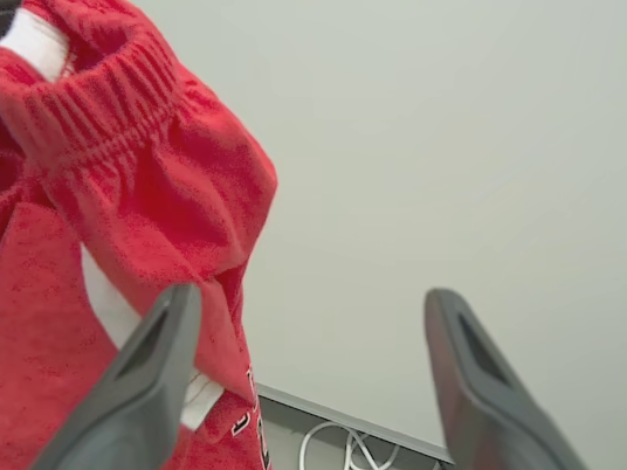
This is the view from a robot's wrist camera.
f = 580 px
[request] Please tell me the depth of the point at column 510, row 121 as seen from the camera.
[reply] Looks like 61.6 cm.
[request] Of the point at column 110, row 294 and the point at column 392, row 389, which sits deeper in the scene?
[reply] Looks like the point at column 392, row 389.
[request] Compared with the point at column 501, row 64, is the point at column 0, row 337 closer to the camera?
[reply] yes
[request] Not the pixel distance, the real one: how far is the point at column 149, row 151 from the point at column 0, row 337?
[reply] I'd say 7.6 cm.
[request] What's the distance to the point at column 149, row 151 from the camera position?
[reply] Its depth is about 12.4 cm.
[request] Based on this photo, what's the distance between the point at column 369, row 146 and the point at column 392, row 389?
[reply] Somewhere around 32.9 cm.
[request] What's the z-distance of the point at column 369, row 146 from the camera?
[reply] Estimated at 68.7 cm.
